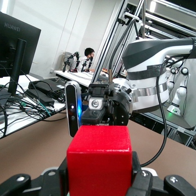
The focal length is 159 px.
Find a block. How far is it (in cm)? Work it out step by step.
Position in the image: (99, 159)
Edges: (66, 160), (132, 160)
Span in the image = 132 - 66 = 66 px
Physical span ≈ 4.7 cm
Distance = focal length × physical span / span in the image = 159 × 4.7 / 66 = 11.3 cm
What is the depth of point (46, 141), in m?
0.672
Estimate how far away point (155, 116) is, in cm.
205.0
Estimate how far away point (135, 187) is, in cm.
9.3
